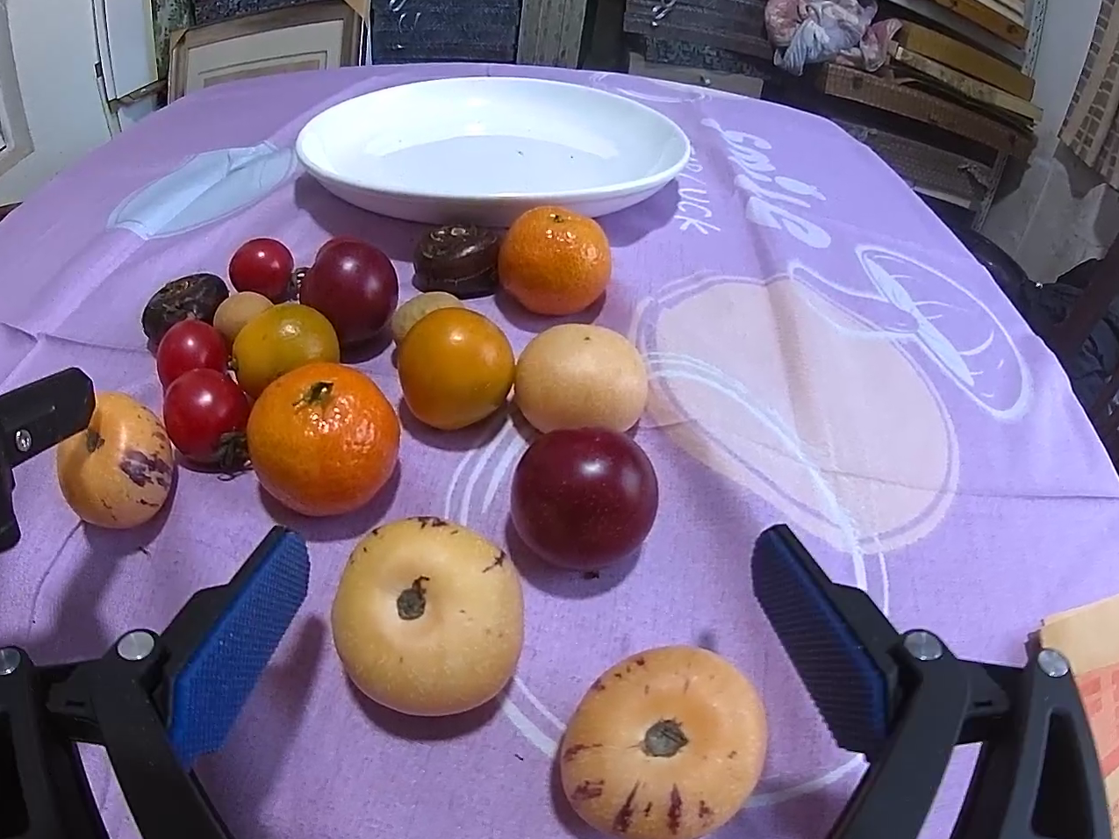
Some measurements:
When you look at this picture and think about how far things are from the camera, which would you say is nearer, the mandarin located at (x=554, y=256) or the white plate? Tell me briefly.
Answer:
Looks like the mandarin.
With the gripper opened to 3.1 centimetres, will the mandarin located at (x=554, y=256) fit between the fingers? Yes or no?
Answer:
No
How far apart, point to point, are the mandarin located at (x=554, y=256) and the white plate located at (x=476, y=149)? Tell me briefly.
Answer:
Somewhere around 19.5 centimetres.
